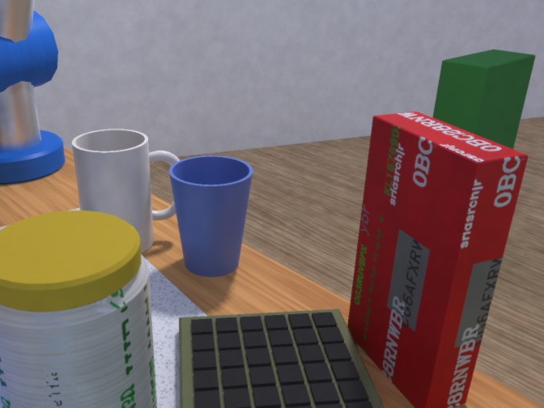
> The point at (483, 108) and the jar located at (67, 312): which one is nearer to the camera?
jar located at (67, 312)
> Estimate the camera's range to the mug located at (119, 178). I need it in cm.
49.1
> Give me the range from the camera to the box located at (430, 252). I need it in cm.
33.2
> Please verify whether the lens is less than 30 centimeters from the cup located at (210, 211).
no
> The point at (490, 316) — depth? I need it in cm.
176.8
> What's the distance to the point at (123, 154) from the camera position? I need it in cm.
48.4
